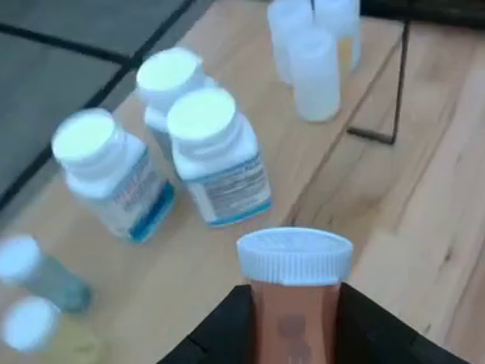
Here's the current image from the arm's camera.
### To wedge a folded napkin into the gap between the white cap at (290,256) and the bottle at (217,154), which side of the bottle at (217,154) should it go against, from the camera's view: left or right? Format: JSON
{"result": "right"}

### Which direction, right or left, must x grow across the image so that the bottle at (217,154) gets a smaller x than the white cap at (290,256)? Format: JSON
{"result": "right"}

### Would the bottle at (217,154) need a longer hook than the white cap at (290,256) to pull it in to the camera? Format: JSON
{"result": "yes"}

